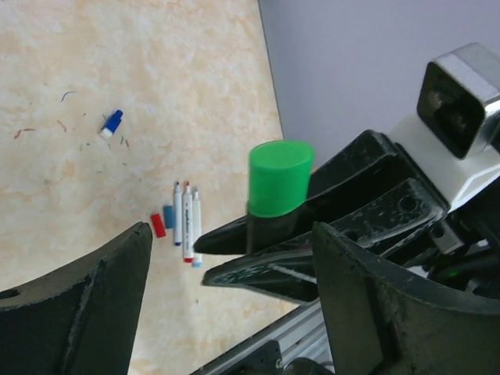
On the horizontal interval spanning the centers of the short blue-and-white stub seen at (112, 123) and the capped pen seen at (279, 177), which end, right or left, is the short blue-and-white stub seen at (112, 123) at?
(A) left
(B) right
Answer: (A) left
If the short blue-and-white stub seen at (112, 123) had to be moved to sit on the centre marker, should it go left or right?
(A) left
(B) right
Answer: (B) right
